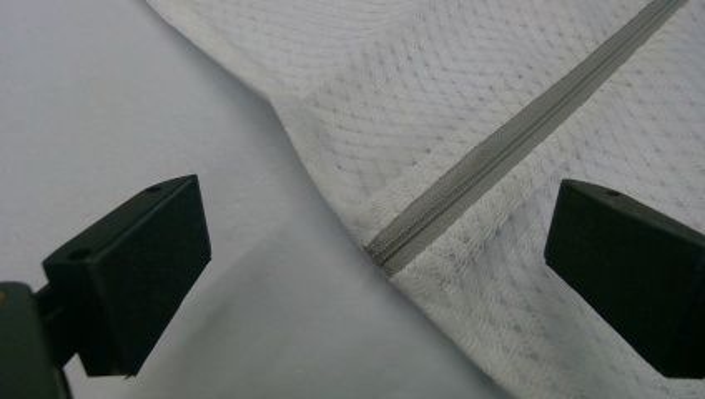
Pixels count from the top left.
Input: Checking: how far is the spot at column 128, row 50 from my camera right now, in cm? Round it. Use a full sentence.
Output: The spot at column 128, row 50 sits 16 cm from the camera.
Input: How much farther into the scene does the spot at column 517, row 221 lie than the spot at column 569, row 201, in cm? Round it. Use a full sentence.
Output: Along the depth axis, the spot at column 517, row 221 lies beyond the spot at column 569, row 201 by 4 cm.
Input: Less than 30 cm between the lens and the spot at column 614, row 175?
Output: yes
Input: From the camera's point of view, is the spot at column 135, row 105 or the spot at column 188, row 343 farther away? Use a full sentence.
Output: Between the spot at column 188, row 343 and the spot at column 135, row 105, the object deeper in the scene is the spot at column 135, row 105.
Input: Give the depth of the spot at column 137, row 60 relative to the camera. (in cm) Round it. Use a full sentence.
Output: From the viewpoint of this photo, the spot at column 137, row 60 is 16 cm away.
Input: How far are the spot at column 128, row 50 and the spot at column 188, row 343 from each other, in cm? Round it. Use a full sentence.
Output: From the spot at column 128, row 50 to the spot at column 188, row 343 it is 13 cm.
